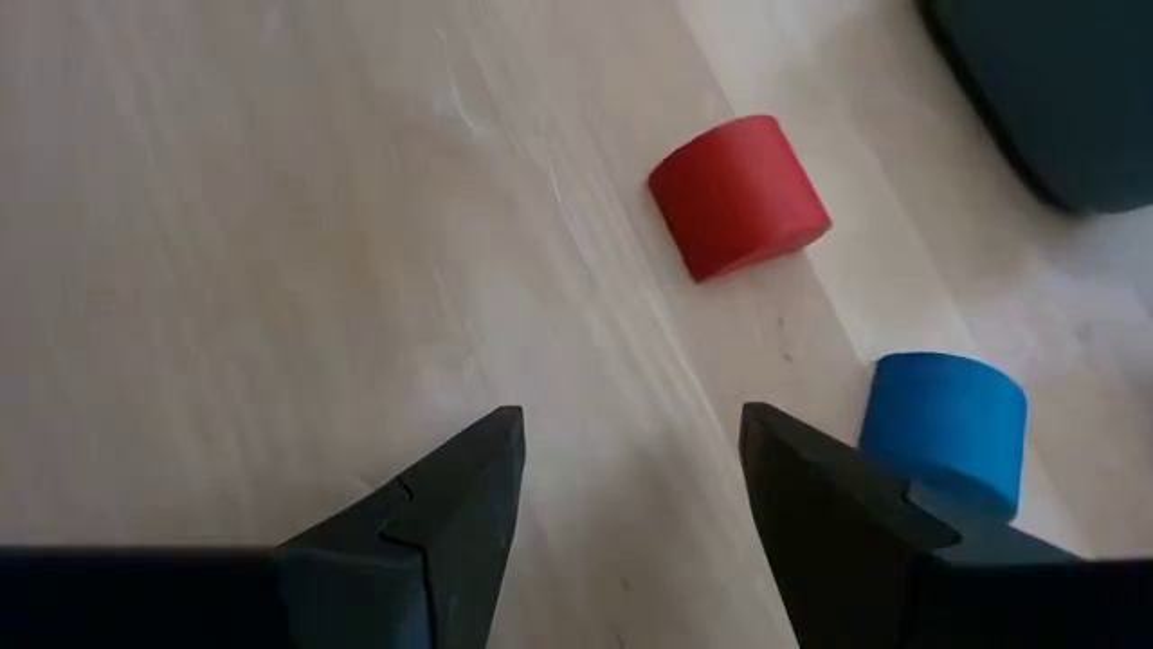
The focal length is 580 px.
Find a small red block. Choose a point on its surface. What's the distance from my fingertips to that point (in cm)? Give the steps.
Where the fingertips would meet: at (635, 426), depth: about 10.9 cm
Small red block: at (734, 195), depth: about 12.8 cm
Forward = object depth - fingertip depth = 12.8 - 10.9 = 1.9 cm
Right of the fingertips: about 2.4 cm
Down from the fingertips: about -4.7 cm
Distance = sqrt(forward^2 + right^2 + down^2) = sqrt(1.9^2 + 2.4^2 + (-4.7)^2) = 5.6 cm
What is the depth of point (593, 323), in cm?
12.4
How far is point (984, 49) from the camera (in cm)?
20.0
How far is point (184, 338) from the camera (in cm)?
9.5
